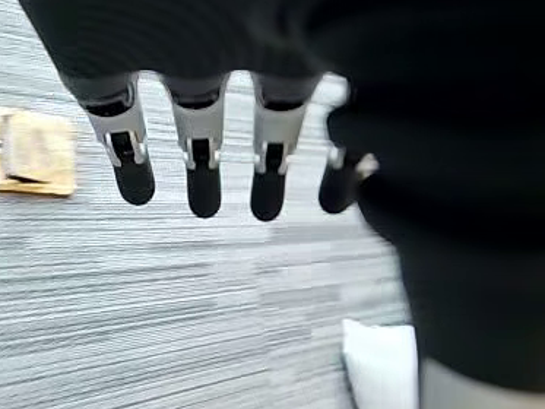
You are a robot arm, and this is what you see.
the spot at (x=205, y=41) camera distance: 8.9 centimeters
the spot at (x=363, y=316) to the spot at (x=459, y=240) depth separation: 74.8 centimeters
nearer of the spot at (x=200, y=295) and the spot at (x=386, y=390): the spot at (x=200, y=295)
distance from camera to the spot at (x=84, y=140): 61.3 centimeters
the spot at (x=291, y=338) depth estimate: 72.2 centimeters
direct distance the spot at (x=459, y=240)–the spot at (x=200, y=295): 62.4 centimeters
